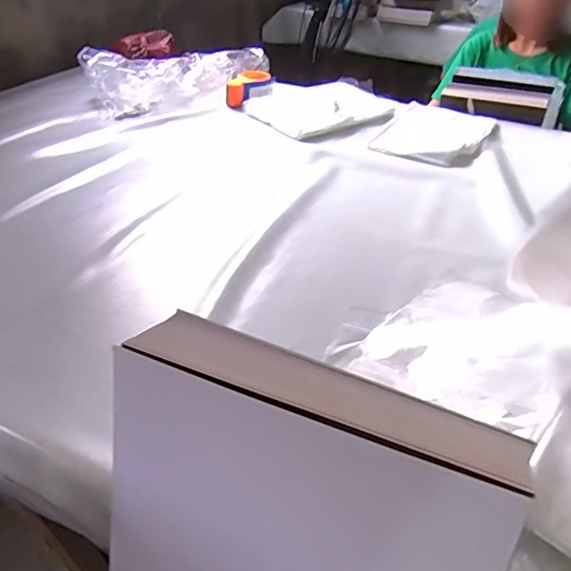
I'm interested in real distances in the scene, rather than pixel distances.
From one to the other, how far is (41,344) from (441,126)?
0.96m

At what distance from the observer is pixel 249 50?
133.6cm

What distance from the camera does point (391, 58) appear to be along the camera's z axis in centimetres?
252.3

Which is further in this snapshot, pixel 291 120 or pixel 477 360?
pixel 291 120

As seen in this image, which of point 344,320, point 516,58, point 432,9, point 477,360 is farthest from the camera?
point 432,9

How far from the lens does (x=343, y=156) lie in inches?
42.14

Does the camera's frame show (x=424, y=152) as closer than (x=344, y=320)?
No

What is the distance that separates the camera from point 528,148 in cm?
124.0

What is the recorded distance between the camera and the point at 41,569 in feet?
3.58

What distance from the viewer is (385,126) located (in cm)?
121.3

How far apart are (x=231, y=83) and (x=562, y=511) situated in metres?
1.14

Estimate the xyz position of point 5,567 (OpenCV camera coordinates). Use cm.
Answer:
(-61.1, 61.3, 112.3)

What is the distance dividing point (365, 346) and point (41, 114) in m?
0.99

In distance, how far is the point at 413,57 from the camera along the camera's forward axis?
2.51 meters

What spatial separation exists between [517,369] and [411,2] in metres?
2.15

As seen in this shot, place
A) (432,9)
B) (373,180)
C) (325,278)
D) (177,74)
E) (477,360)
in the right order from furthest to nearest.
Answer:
(432,9) > (177,74) > (373,180) > (325,278) > (477,360)

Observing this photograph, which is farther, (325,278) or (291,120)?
(291,120)

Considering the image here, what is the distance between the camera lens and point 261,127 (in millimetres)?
1191

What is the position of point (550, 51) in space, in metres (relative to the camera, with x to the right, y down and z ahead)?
(0.782, -0.693, 1.526)

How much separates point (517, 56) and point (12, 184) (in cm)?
145.8

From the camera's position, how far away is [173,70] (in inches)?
48.80

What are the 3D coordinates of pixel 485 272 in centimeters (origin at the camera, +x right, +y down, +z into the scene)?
(30.6, -2.1, 80.3)

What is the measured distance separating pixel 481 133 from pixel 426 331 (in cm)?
66.0
